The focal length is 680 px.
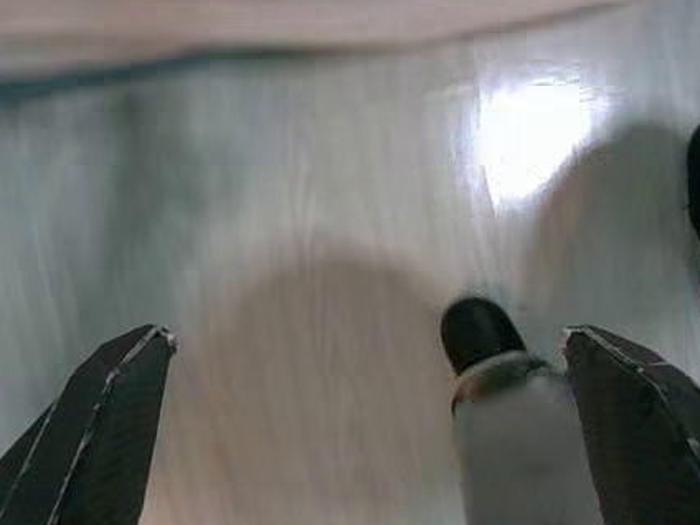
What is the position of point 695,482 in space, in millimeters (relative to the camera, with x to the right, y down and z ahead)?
(37, 24, 75)

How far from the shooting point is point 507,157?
0.59 m

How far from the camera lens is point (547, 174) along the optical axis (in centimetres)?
59.4

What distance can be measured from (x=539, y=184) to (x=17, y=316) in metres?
0.52

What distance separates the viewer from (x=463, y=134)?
592 millimetres

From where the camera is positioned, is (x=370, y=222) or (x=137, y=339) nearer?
(x=137, y=339)

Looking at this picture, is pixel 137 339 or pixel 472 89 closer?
pixel 137 339

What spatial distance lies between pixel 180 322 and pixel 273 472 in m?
0.17

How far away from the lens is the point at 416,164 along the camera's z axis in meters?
0.59

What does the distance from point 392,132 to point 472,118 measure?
0.07 metres

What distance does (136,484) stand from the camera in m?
0.09

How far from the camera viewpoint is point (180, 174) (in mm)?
614

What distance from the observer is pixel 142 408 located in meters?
0.09

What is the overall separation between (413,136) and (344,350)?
20.8 cm

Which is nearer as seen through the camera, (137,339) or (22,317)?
(137,339)

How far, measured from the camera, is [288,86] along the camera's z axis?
0.59 m

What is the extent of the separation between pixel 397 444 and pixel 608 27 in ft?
1.36

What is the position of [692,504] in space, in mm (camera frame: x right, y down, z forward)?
(37, 26, 75)

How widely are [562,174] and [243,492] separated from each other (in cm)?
43.0

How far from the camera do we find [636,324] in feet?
2.02

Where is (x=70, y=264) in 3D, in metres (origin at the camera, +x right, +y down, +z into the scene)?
(-0.273, 0.002, 0.644)
